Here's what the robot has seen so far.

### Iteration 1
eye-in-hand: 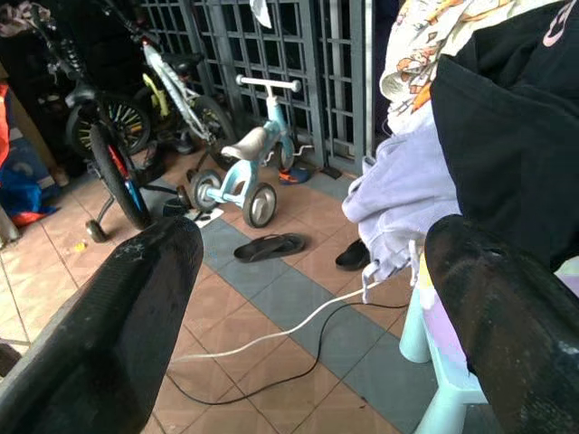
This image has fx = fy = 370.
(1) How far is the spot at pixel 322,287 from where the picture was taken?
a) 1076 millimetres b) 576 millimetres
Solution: a
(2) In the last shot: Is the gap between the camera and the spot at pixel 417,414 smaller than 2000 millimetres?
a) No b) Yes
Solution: b
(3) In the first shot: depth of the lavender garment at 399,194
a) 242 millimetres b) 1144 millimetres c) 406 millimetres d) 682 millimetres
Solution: c

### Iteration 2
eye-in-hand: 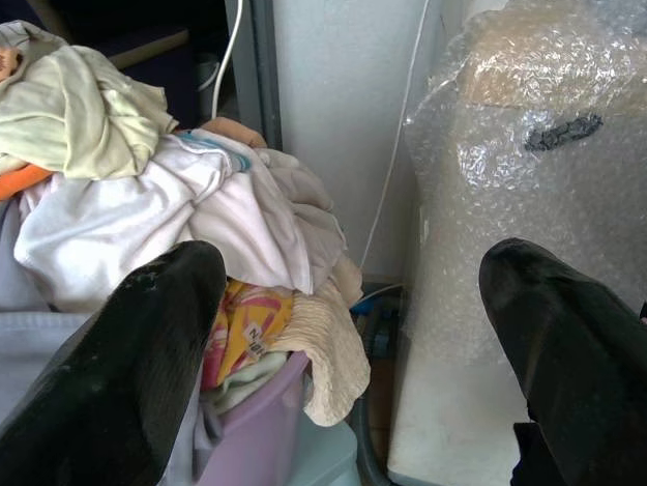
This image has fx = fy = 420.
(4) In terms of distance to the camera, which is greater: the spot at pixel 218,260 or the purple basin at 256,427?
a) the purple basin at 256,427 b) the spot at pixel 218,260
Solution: a
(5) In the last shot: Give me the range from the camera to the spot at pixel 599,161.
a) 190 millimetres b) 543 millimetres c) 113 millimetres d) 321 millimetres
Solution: d
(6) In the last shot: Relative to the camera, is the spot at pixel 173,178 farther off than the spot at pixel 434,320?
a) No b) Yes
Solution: a
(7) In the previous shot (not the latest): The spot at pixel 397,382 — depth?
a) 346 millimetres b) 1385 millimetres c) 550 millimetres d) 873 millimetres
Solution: d
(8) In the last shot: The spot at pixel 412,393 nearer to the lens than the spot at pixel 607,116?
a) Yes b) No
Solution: b
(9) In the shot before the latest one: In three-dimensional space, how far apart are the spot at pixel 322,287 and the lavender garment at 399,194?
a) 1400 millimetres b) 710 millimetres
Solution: b
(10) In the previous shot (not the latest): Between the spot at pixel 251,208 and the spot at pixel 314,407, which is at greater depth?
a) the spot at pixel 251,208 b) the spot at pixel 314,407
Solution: a
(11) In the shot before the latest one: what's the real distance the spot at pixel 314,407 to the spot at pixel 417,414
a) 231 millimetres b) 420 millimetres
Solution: a
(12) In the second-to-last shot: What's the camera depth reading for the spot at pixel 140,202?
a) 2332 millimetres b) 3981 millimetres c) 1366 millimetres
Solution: c
